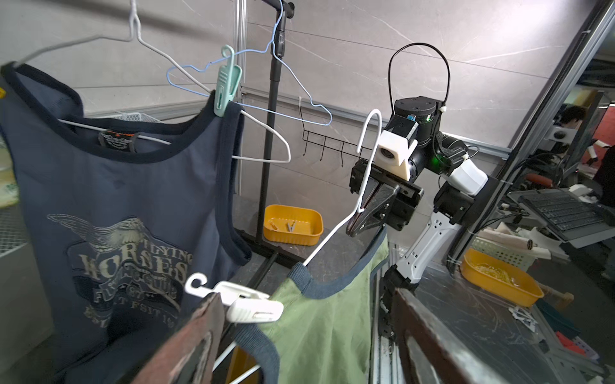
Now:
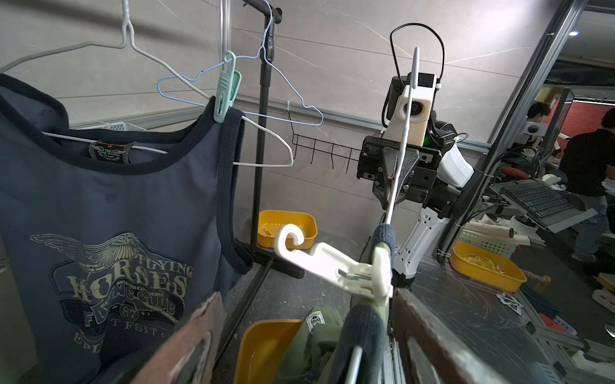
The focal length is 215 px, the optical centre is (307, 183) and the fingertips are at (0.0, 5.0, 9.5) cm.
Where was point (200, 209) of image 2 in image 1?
[200, 200]
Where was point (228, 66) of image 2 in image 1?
[229, 61]
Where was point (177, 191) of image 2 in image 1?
[179, 181]
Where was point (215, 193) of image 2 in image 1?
[214, 185]
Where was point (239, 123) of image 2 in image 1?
[238, 118]
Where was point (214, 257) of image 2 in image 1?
[212, 247]
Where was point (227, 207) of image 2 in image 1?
[226, 199]
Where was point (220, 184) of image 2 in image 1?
[219, 177]
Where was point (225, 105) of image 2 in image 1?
[225, 99]
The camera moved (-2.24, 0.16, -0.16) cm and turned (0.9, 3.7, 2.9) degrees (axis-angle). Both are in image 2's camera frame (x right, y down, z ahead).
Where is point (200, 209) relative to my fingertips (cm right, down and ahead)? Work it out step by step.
Same point in image 1: (200, 200)
Lens distortion: small
With the camera's turn undone = (200, 200) rotated by (-0.9, -3.7, -2.9) degrees = (183, 210)
Shift in x = 183 - 200 = -17 px
Pixels from centre = 183 - 307 = -124 px
Depth = (focal length · move right - pixels from centre · move ahead) / shift = (215 · (-2.24) - (-124) · (-0.16)) / (-17) = (-481.6 - 19.84) / (-17) = -501.44 / (-17) = 29.5 cm
Right of the camera ≈ -14.6 cm
Down from the camera ≈ 3.3 cm
Offset = (right, down, depth) - fingertips = (-14.6, 3.3, 29.5) - (0.0, 5.0, 9.5) = (-14.6, -1.7, 20.0) cm
Would closing now pinch that exact spot? no
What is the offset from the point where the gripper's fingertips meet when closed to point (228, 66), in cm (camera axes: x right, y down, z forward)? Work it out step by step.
Same point in image 1: (229, 61)
Lens distortion: small
With the camera's turn undone = (229, 61) rotated by (-0.9, -3.7, -2.9) degrees = (207, 67)
Shift in x = 207 - 228 = -21 px
Pixels from centre = 207 - 307 = -100 px
Depth = (focal length · move right - pixels from centre · move ahead) / shift = (215 · (-2.24) - (-100) · (-0.16)) / (-21) = (-481.6 - 16) / (-21) = -497.6 / (-21) = 23.7 cm
Right of the camera ≈ -8.6 cm
Down from the camera ≈ -12.1 cm
Offset = (right, down, depth) - fingertips = (-8.6, -12.1, 23.7) - (0.0, 5.0, 9.5) = (-8.6, -17.1, 14.2) cm
Would closing now pinch that exact spot? no
